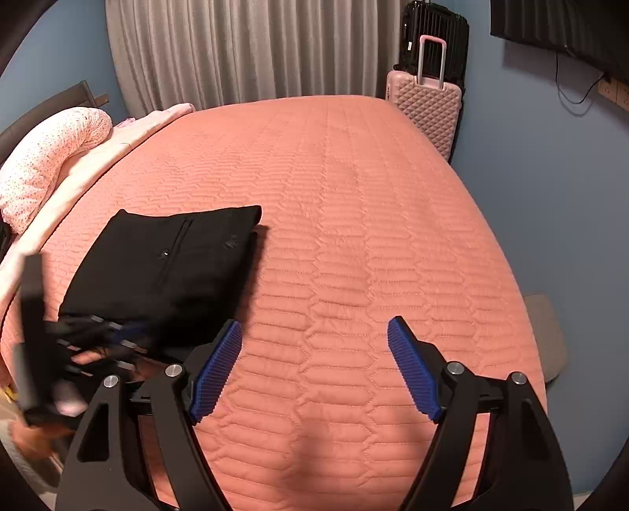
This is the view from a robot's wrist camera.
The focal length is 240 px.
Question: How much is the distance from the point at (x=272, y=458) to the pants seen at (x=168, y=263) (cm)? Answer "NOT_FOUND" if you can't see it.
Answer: 24.0 cm

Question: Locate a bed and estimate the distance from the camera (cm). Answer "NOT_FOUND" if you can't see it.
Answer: (x=354, y=196), 37.6 cm

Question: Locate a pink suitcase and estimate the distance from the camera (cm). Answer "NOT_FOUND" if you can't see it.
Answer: (x=424, y=107), 90.5 cm

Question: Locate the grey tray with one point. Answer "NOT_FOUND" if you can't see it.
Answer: NOT_FOUND

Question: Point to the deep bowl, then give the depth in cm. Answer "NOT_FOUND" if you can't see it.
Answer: NOT_FOUND

